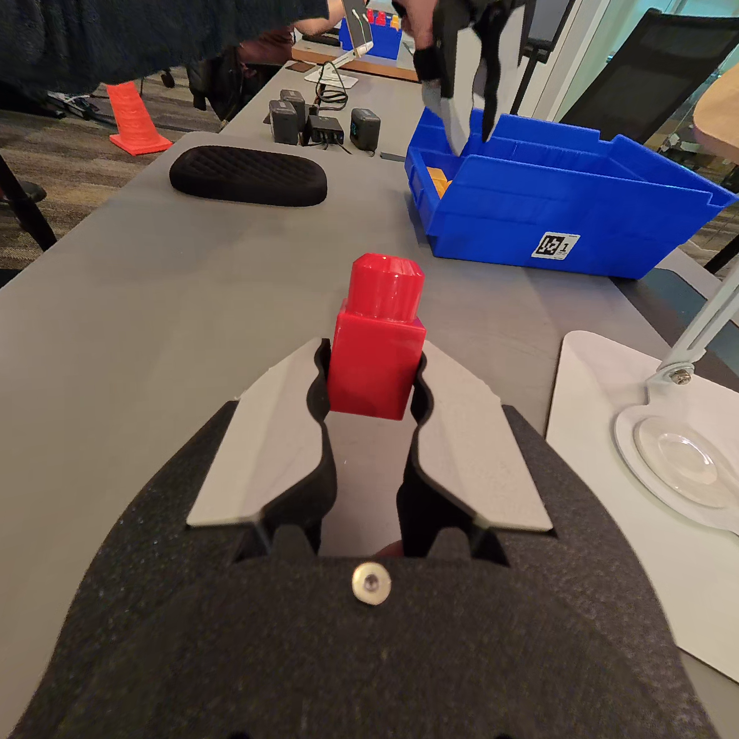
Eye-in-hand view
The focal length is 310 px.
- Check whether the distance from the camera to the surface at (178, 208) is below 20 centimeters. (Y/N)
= N
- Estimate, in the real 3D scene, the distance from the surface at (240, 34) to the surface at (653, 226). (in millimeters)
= 443
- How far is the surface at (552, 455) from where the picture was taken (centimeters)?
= 7.6
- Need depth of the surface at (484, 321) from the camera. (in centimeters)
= 28.9
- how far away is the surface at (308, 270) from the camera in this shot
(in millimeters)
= 302
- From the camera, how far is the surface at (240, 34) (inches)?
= 11.2
